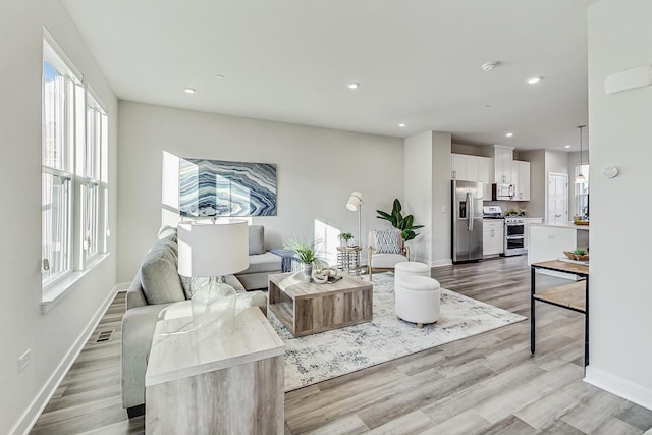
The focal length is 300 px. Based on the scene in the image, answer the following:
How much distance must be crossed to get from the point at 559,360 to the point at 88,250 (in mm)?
4568

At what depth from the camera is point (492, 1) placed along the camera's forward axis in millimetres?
2182

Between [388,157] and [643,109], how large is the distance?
15.7 ft

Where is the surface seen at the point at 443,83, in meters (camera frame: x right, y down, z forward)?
(1.45, -1.65, 3.66)

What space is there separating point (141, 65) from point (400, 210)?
16.7 ft

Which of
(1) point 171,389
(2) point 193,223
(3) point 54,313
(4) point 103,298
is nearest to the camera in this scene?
(1) point 171,389

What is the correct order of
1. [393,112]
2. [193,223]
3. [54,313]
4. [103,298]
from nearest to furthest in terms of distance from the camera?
[193,223] → [54,313] → [103,298] → [393,112]

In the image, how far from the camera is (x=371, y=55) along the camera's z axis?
299cm

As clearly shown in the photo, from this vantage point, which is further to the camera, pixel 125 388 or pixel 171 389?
pixel 125 388

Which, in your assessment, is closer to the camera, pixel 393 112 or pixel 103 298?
pixel 103 298

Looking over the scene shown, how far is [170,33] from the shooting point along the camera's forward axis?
2605mm

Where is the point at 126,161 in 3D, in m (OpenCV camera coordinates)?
(-2.93, -0.82, 4.38)

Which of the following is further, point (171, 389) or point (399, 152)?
point (399, 152)

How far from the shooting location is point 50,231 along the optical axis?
2.29m

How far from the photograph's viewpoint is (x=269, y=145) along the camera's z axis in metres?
5.34

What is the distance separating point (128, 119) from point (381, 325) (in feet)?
14.8

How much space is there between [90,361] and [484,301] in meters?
4.26

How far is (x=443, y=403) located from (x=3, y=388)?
7.89 feet

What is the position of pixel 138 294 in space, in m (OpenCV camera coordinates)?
(-1.21, 0.50, 1.91)

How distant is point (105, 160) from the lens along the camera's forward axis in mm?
3678

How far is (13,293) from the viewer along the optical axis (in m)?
1.59

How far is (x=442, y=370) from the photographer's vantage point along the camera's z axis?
2287 mm

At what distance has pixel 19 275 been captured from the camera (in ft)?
5.44
